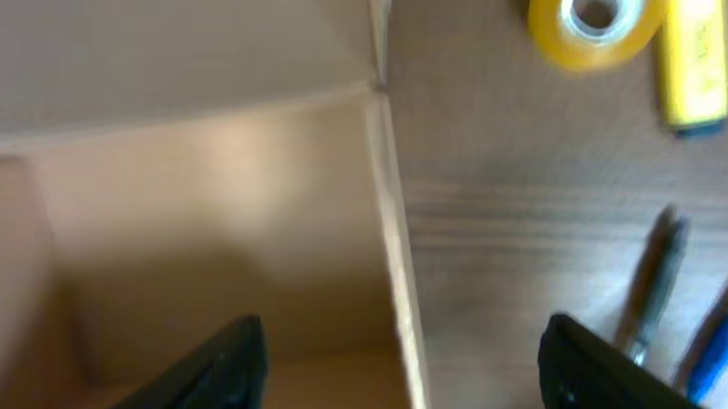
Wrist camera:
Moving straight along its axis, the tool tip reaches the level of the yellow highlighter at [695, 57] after 0.14 meters.
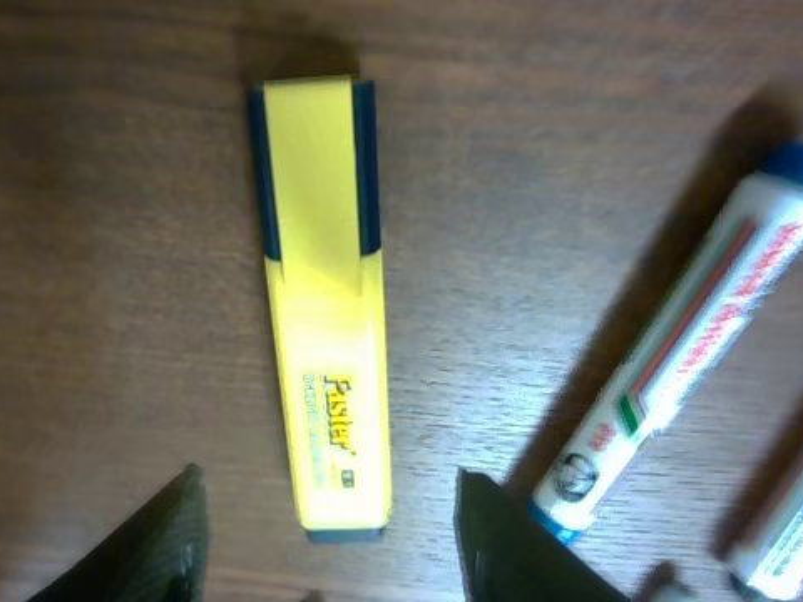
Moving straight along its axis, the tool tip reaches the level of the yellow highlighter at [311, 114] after 0.03 meters.
